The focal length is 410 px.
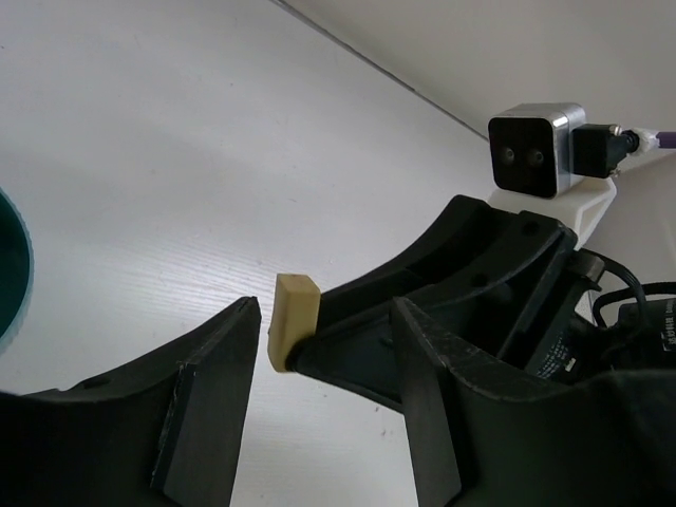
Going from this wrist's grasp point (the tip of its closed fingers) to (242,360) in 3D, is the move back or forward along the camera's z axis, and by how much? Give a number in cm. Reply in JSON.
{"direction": "back", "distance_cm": 2.8}

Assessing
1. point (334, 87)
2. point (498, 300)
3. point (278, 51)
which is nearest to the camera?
point (498, 300)

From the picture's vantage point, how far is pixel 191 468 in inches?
3.24

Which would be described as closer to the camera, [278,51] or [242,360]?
[242,360]

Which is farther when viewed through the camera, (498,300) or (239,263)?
(239,263)

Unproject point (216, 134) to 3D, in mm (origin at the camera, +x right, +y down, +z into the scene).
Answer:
(-131, -131, 433)

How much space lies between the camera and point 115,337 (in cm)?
32.9

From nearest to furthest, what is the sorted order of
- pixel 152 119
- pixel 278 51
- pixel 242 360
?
pixel 242 360, pixel 152 119, pixel 278 51

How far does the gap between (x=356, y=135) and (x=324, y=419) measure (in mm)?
363

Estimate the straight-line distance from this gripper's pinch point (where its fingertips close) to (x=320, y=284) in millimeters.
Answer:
311

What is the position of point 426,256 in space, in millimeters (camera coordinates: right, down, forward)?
(39, -2, 191)

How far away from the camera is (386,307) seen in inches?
6.32

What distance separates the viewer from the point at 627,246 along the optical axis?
87.1cm

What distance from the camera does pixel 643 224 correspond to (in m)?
0.854

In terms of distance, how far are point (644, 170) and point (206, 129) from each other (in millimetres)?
913

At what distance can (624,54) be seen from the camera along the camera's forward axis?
0.604 meters

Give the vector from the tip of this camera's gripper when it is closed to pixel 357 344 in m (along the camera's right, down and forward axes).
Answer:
(0.012, 0.016, 0.007)

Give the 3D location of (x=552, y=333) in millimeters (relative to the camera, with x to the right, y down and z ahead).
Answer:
(91, 32, 177)

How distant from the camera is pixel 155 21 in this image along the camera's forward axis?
427 mm

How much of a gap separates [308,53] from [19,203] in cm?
38.9

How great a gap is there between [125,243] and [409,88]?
50.9 centimetres

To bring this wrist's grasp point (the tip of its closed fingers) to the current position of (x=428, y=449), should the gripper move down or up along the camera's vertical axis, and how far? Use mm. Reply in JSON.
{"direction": "down", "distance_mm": 24}

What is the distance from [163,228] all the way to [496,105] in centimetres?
60.1

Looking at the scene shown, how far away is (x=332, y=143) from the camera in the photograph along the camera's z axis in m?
0.530

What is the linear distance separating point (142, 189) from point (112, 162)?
0.033 metres

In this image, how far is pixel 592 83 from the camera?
657mm
